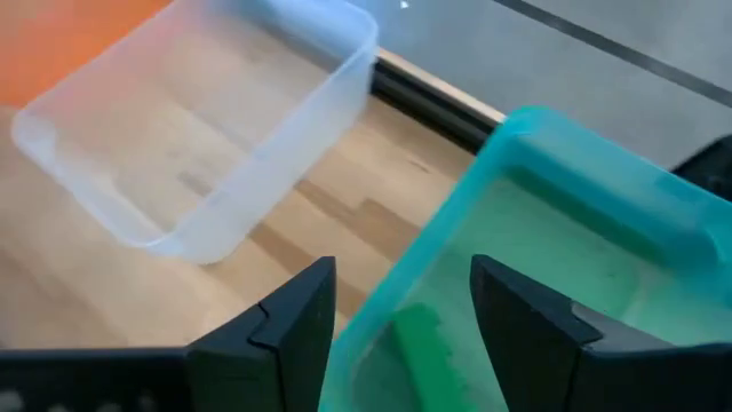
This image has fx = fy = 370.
the orange bin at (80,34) separation from fingertips (cm) = 32
